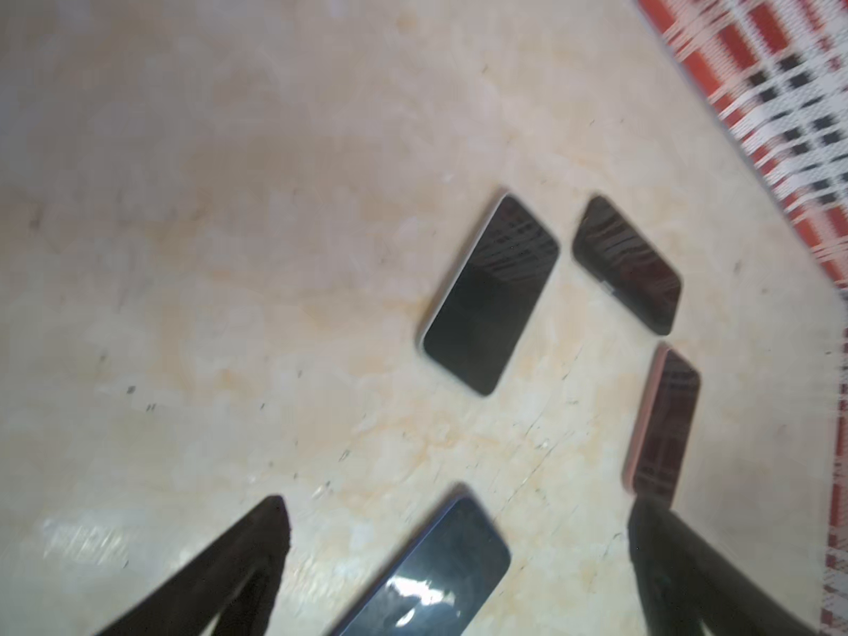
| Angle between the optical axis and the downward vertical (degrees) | 23 |
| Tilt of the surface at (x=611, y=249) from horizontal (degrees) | 1 |
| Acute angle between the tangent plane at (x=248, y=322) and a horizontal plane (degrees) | 0 |
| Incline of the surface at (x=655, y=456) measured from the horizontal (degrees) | 1 |
